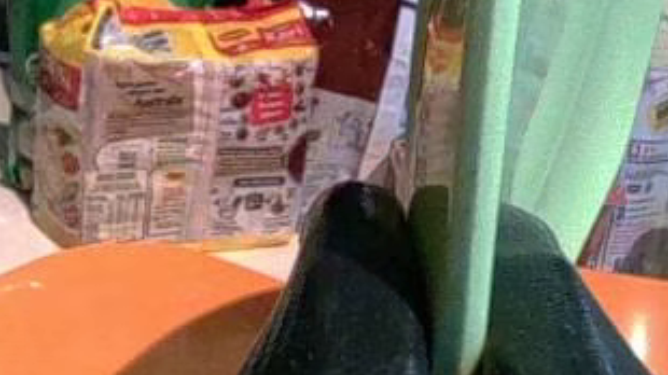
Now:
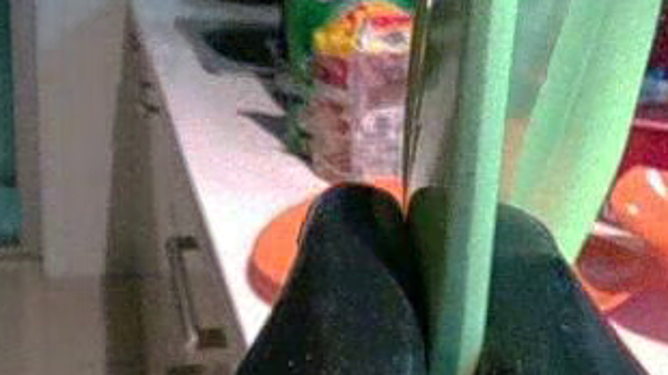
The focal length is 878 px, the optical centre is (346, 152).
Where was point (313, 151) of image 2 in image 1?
[34, 190]
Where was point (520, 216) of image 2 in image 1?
on the gripper
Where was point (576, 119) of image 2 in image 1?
moved
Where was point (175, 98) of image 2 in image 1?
out of view
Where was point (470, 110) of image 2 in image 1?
moved
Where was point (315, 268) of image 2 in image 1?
on the gripper
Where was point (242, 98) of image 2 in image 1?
out of view
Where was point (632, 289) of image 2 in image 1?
out of view
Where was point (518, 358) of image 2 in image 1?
on the gripper
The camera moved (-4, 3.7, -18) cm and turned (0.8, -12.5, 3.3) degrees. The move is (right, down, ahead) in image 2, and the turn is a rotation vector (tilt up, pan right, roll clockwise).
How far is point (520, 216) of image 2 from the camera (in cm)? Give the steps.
Match in image 1: it moves with the camera, so can't triangulate
Depth ~ 8.1 cm
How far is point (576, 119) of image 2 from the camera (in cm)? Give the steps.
Match in image 1: it moved, so can't triangulate
Depth ~ 18.2 cm
